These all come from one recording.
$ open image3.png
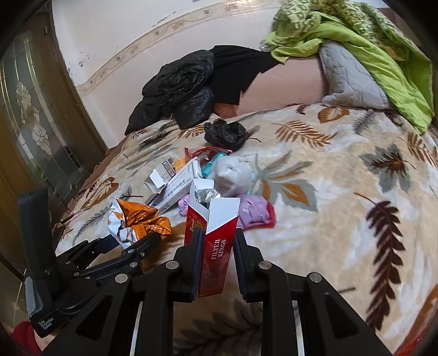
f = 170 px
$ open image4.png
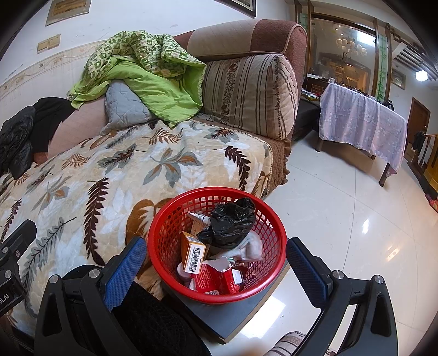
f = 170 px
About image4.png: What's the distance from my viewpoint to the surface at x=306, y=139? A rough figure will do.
Roughly 69 inches.
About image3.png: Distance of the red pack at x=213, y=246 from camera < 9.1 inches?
Yes.
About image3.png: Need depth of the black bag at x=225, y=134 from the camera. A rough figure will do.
It's roughly 13 inches from the lens.
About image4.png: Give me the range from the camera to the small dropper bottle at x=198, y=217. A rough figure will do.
Looks like 12 inches.
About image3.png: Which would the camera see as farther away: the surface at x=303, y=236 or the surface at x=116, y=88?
It's the surface at x=116, y=88.
